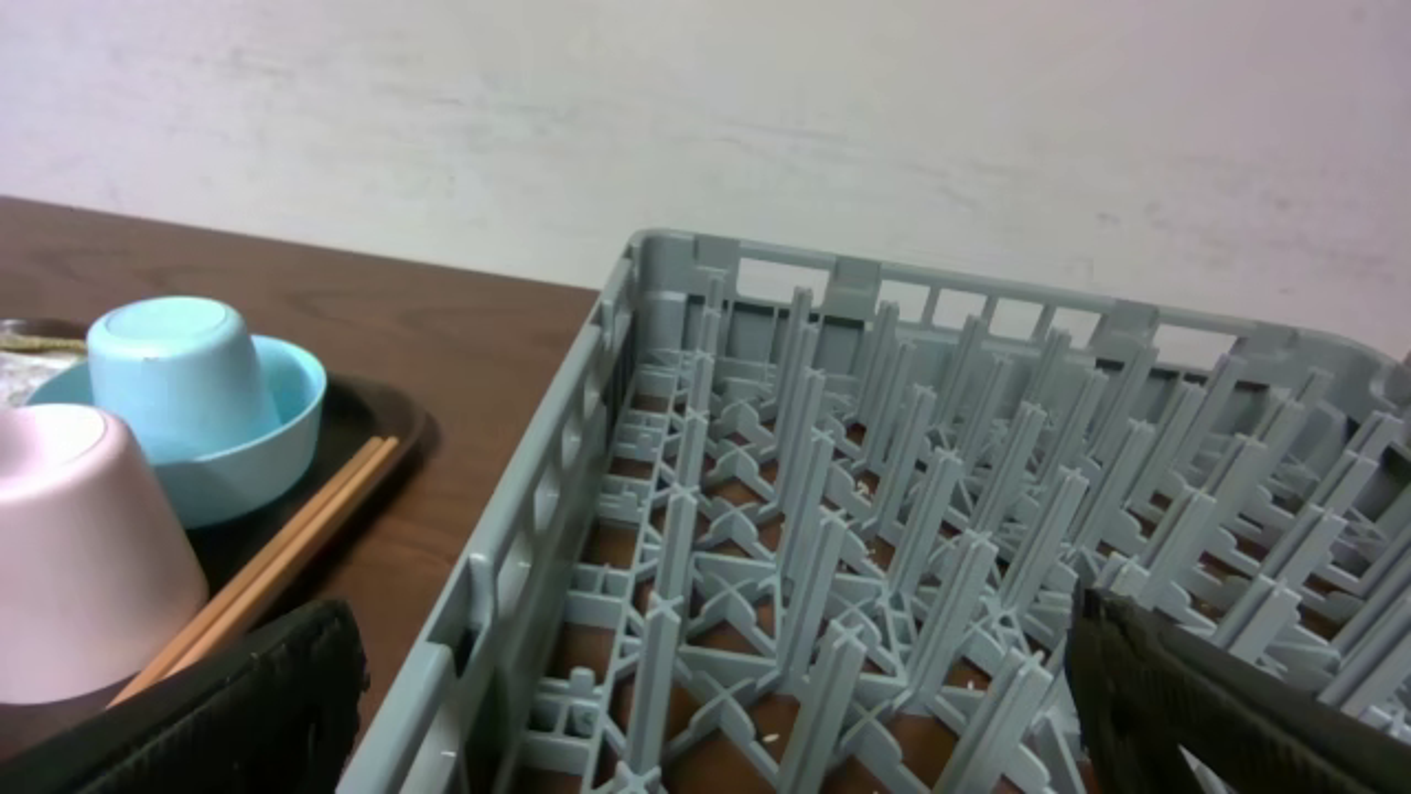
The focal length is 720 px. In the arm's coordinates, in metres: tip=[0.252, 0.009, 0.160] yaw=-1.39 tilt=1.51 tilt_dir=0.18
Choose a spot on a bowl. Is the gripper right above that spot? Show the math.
Bowl: at (100, 570)
Where the gripper would land: below the picture
Gap right in the picture ≈ -0.190 m
Gap up in the picture ≈ 0.111 m
Picture right, in the arm's axes = (cos(yaw), sin(yaw)) = (cos(-1.39), sin(-1.39)) = (0.180, -0.984)
Picture up, in the arm's axes = (-sin(yaw), cos(yaw)) = (0.984, 0.180)
Move = gap right * picture right + gap up * picture up = -0.190 * (0.180, -0.984) + 0.111 * (0.984, 0.180) = (0.075, 0.207) m
Target = tip + move = (0.252, 0.009) + (0.075, 0.207) = (0.327, 0.216) m
Length of the move = sqrt(0.075^2 + 0.207^2) = 0.220 m
Lined up (within 0.02 m)? 0.220 >= 0.02, so no
